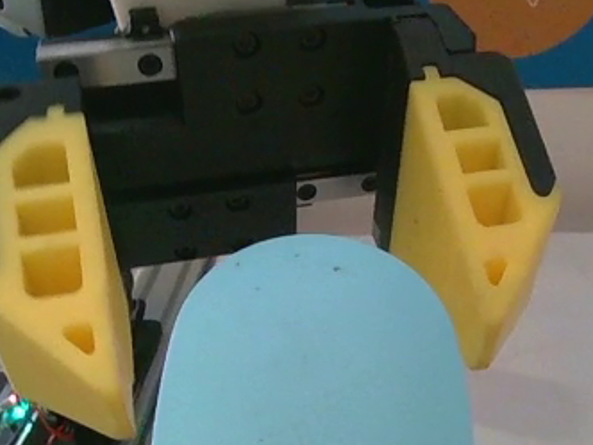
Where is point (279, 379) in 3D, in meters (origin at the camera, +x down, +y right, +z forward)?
(0.020, -0.002, 0.087)

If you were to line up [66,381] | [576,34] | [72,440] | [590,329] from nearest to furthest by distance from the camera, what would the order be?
[66,381], [72,440], [590,329], [576,34]

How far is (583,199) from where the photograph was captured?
2.439ft

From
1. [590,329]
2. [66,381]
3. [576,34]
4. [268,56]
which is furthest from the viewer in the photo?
[576,34]

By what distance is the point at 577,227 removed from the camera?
0.761 metres

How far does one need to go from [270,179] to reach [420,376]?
10.9cm

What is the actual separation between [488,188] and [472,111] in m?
0.022

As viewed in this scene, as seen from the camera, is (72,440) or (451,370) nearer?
(451,370)

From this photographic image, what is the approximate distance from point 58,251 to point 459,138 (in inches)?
3.36

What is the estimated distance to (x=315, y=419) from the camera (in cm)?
8.3

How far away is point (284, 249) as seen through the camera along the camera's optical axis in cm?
10.3

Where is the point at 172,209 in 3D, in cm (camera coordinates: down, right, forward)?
(-0.3, -3.3, 18.7)

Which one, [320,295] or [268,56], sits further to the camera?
[268,56]

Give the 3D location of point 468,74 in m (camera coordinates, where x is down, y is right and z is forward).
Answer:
(-0.034, 0.039, 0.162)

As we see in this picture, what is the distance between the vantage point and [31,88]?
15.4cm

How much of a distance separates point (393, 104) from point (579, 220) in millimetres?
649

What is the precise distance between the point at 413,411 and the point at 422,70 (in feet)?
0.321

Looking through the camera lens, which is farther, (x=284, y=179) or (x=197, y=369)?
(x=284, y=179)

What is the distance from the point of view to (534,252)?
13.9cm

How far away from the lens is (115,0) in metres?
0.176

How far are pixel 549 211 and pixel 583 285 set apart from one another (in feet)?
1.726

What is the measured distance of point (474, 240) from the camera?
137 millimetres

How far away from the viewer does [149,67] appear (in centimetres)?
17.3
